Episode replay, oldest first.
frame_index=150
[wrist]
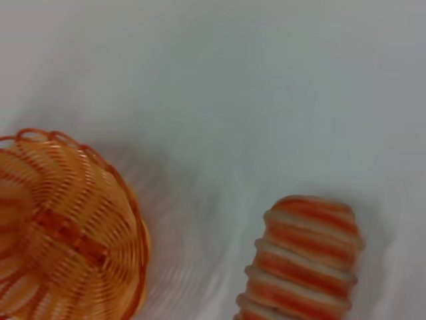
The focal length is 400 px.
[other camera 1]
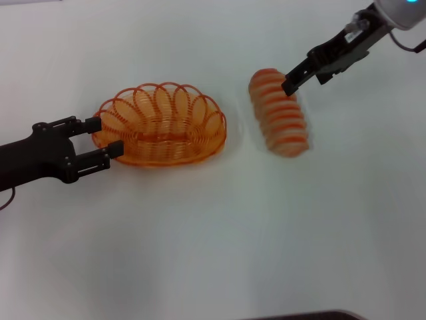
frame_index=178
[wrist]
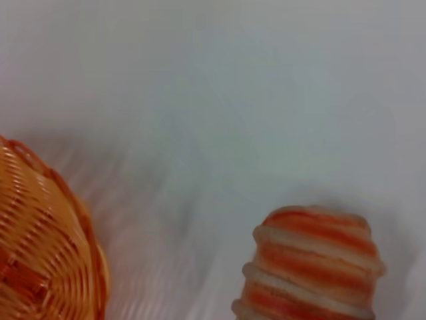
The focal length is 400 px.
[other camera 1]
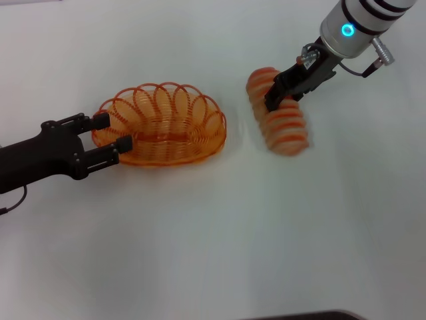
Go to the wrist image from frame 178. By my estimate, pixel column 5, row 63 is 31.1 cm from the camera.
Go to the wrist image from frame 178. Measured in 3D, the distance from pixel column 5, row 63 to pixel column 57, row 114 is 6.5 cm.
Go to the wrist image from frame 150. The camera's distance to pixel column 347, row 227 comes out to 26.6 cm.
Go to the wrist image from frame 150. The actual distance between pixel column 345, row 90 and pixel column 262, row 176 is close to 9.2 cm.
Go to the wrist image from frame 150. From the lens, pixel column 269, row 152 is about 32.4 cm away.
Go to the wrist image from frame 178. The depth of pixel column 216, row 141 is 26.1 cm.
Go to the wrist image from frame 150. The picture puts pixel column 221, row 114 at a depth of 35.4 cm.
